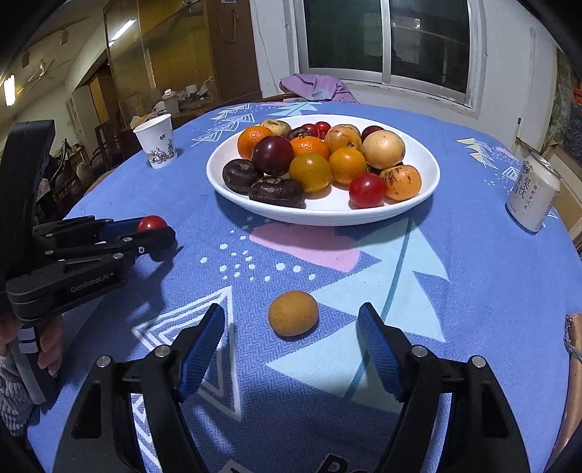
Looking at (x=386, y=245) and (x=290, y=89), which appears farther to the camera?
(x=290, y=89)

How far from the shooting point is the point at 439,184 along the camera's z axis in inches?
8.88

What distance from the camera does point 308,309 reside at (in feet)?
0.38

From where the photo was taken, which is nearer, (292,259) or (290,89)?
(292,259)

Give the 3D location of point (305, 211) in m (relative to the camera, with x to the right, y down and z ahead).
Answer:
(0.008, -0.024, 0.144)

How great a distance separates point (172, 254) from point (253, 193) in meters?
0.09

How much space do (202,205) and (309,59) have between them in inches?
58.70

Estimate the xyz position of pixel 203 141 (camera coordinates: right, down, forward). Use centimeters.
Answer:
(-17.4, -20.9, 38.1)

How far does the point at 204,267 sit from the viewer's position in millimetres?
170

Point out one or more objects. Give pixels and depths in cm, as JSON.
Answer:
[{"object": "white plate", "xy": [397, 208], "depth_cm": 14.4}, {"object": "tan fruit", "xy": [293, 313], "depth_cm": 11.5}]

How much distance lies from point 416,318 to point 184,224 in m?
0.22

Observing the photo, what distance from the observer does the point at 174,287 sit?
159 mm

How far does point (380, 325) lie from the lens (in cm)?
8.8

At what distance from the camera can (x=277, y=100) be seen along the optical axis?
3.273 feet

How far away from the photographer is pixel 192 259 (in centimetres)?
17.6

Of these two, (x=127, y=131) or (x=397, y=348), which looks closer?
(x=397, y=348)

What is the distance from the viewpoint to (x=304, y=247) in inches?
6.89

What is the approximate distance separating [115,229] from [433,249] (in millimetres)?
272
